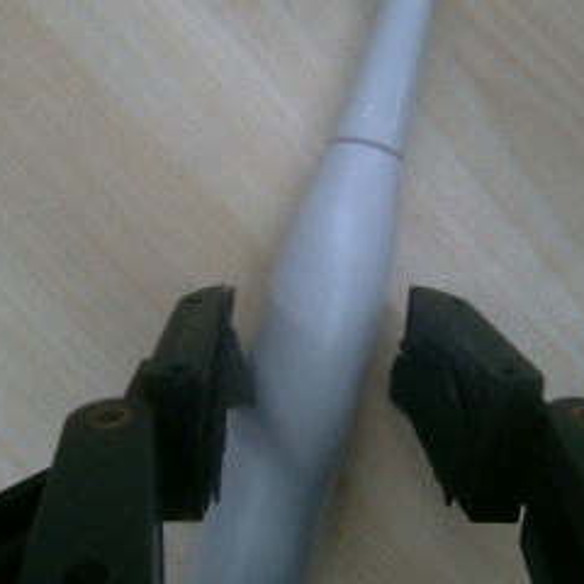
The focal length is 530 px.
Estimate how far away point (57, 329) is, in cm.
13.0
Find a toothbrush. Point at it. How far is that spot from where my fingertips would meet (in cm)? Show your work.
Where the fingertips would meet: pixel (311, 322), depth ≈ 11.2 cm
Toothbrush: pixel (329, 283), depth ≈ 9.2 cm
Ahead = object depth - fingertip depth = 9.2 - 11.2 = -2.0 cm
Right of the fingertips ≈ 0.2 cm
Down from the fingertips ≈ -0.8 cm
Distance = √(ahead² + right² + down²) = √((-2.0)² + 0.2² + (-0.8)²) = 2.2 cm
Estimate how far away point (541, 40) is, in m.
0.125
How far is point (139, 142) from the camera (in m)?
0.128
